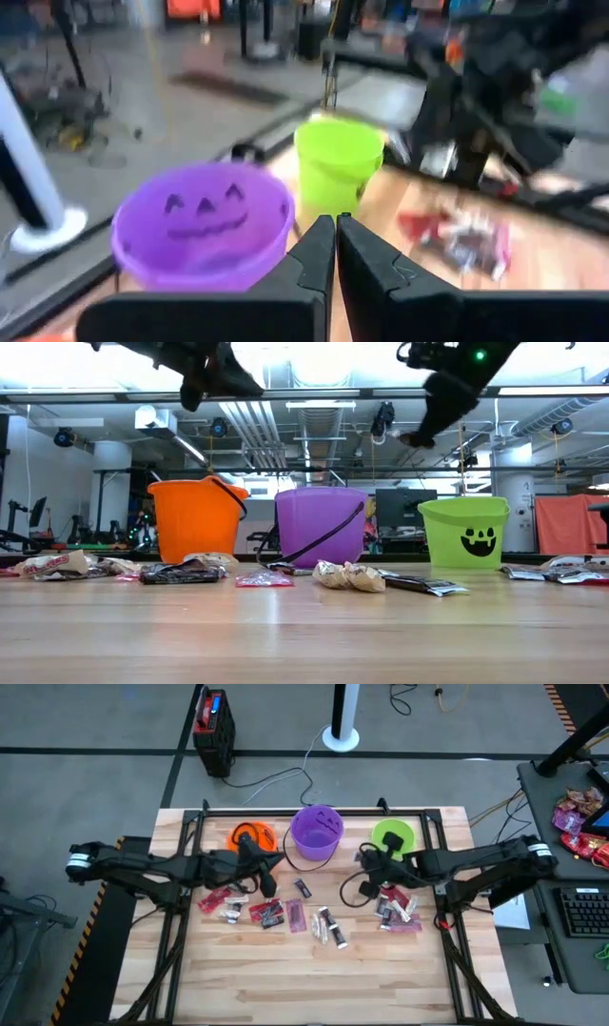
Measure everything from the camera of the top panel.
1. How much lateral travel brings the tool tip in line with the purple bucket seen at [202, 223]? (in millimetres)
Left by 149 mm
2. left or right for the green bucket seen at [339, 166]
Right
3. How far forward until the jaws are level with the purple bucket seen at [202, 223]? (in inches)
~10.3 in
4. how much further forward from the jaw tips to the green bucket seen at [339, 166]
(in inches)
~12.9 in
